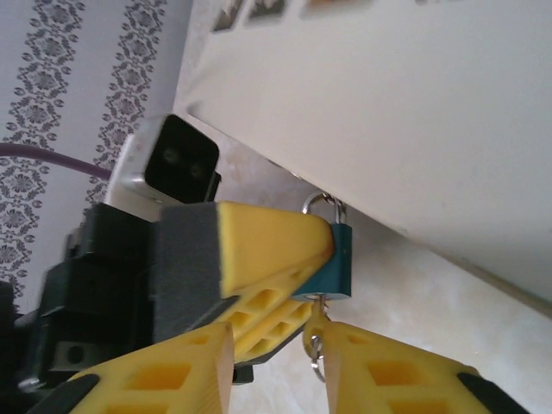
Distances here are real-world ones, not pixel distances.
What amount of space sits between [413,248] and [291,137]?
10.6cm

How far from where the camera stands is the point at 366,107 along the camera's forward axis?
81 mm

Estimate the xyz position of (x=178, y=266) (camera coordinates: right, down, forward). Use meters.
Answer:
(-0.035, 0.020, 0.121)

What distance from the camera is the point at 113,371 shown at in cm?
6.5

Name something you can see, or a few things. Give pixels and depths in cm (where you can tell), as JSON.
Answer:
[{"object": "key", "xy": [317, 343]}, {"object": "blue padlock", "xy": [338, 259], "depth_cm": 11.0}]

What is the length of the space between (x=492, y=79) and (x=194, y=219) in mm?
99

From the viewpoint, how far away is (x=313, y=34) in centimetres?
10.6

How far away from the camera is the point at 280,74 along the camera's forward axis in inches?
4.63

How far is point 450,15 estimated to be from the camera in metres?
0.070

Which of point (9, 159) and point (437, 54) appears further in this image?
point (9, 159)

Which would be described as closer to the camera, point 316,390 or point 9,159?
point 316,390

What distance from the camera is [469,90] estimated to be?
6.3 centimetres

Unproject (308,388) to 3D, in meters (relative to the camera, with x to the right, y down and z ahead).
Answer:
(0.021, 0.115, 0.219)

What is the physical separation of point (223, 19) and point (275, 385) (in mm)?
241

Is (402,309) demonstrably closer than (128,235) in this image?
No

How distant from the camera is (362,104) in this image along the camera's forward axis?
0.082m

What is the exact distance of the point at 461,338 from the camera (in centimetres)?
14.8

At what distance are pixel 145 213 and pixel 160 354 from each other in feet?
0.365
